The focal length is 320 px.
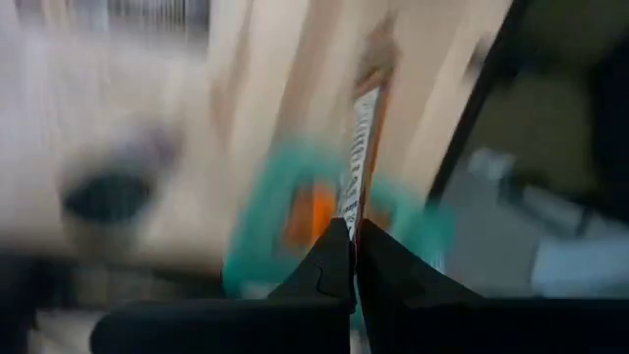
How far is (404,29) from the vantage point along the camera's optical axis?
0.29 metres

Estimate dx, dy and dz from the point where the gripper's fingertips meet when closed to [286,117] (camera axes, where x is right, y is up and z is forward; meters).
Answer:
(-0.038, 0.076, 0.180)

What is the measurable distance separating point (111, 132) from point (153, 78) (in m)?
0.06

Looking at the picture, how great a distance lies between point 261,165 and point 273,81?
0.254ft

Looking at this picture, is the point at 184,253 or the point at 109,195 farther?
the point at 184,253

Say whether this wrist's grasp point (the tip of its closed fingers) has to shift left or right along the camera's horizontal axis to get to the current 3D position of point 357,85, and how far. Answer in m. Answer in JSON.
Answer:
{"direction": "right", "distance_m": 0.027}

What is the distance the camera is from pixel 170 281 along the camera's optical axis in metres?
0.31

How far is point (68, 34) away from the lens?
0.752ft

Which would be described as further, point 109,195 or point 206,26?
point 109,195

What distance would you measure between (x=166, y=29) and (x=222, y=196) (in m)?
0.14

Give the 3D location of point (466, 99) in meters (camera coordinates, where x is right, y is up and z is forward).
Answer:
(0.155, 0.083, 0.328)

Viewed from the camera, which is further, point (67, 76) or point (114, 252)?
point (114, 252)

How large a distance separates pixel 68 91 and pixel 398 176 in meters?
0.30

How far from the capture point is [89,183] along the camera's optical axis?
10.55 inches

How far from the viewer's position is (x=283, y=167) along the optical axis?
305mm

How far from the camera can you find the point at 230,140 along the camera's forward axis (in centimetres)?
28.4

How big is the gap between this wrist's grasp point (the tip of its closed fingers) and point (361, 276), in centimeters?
2.6

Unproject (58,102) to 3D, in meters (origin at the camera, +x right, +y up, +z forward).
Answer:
(-0.199, 0.060, 0.242)

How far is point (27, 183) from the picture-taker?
0.26 meters

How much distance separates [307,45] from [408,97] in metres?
0.11

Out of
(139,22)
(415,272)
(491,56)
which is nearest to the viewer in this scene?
(415,272)

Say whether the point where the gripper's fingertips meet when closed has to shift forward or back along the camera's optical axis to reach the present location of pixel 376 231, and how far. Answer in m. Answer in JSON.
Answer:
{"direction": "back", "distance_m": 0.019}

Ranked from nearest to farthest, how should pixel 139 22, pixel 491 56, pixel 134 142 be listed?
pixel 139 22
pixel 134 142
pixel 491 56

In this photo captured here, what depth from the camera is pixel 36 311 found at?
10.39 inches

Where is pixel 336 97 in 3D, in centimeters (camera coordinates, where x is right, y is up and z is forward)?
(1.8, 7.6, 29.4)

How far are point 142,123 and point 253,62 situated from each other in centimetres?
10.4

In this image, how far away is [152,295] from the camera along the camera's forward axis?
0.31 meters
